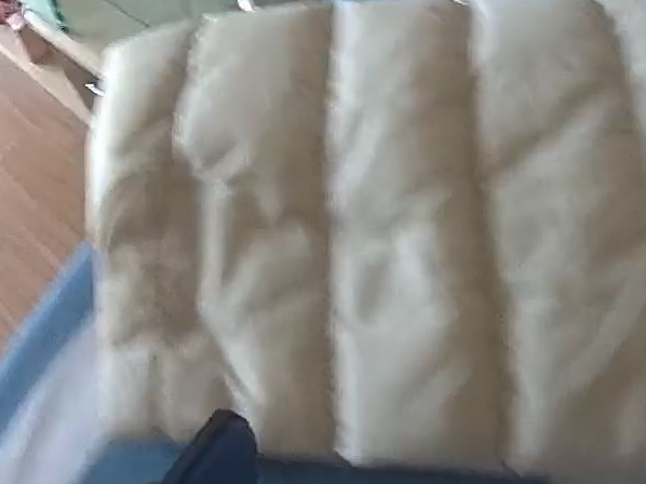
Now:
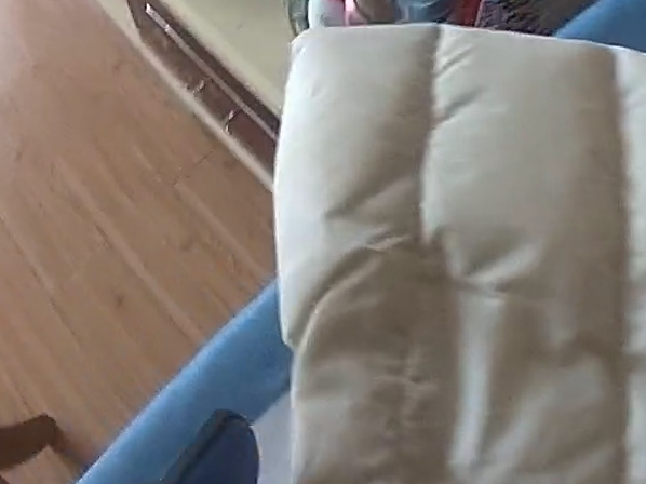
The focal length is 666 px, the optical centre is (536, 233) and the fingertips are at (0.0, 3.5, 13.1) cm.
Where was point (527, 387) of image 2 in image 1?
[248, 249]
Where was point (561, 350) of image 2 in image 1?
[273, 219]
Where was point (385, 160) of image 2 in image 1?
[151, 111]
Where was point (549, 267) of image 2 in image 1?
[259, 160]
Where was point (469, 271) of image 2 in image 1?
[203, 173]
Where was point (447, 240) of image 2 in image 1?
[190, 156]
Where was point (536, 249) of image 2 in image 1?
[246, 149]
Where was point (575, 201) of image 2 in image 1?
[280, 111]
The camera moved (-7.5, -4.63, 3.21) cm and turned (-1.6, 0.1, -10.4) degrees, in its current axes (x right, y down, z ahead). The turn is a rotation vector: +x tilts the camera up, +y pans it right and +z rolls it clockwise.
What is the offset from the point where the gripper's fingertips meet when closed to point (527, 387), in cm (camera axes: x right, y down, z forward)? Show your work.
Same point in image 1: (248, 249)
Lens distortion: too large to triangulate
Depth ≈ 13.4 cm
Right of the camera = (x - centre x) · depth / focal length = (527 - 536) · 13.4 / 666 = -0.2 cm
Down from the camera = (y - centre y) · depth / focal length = (387 - 233) · 13.4 / 666 = 3.1 cm
From the fingertips = (right, down, depth) - fingertips = (-0.2, 3.1, 13.4) - (0.0, 3.5, 13.1) = (-0.2, -0.4, 0.3) cm
Would the fingertips close on that exact spot? yes
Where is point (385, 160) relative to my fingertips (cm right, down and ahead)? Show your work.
Same point in image 1: (151, 111)
Lens distortion: too large to triangulate
Depth ≈ 14.2 cm
Right of the camera = (x - centre x) · depth / focal length = (385 - 536) · 14.2 / 666 = -3.2 cm
Down from the camera = (y - centre y) · depth / focal length = (160 - 233) · 14.2 / 666 = -1.6 cm
From the fingertips = (right, down, depth) - fingertips = (-3.2, -1.6, 14.2) - (0.0, 3.5, 13.1) = (-3.2, -5.1, 1.1) cm
Would the fingertips close on that exact spot? no
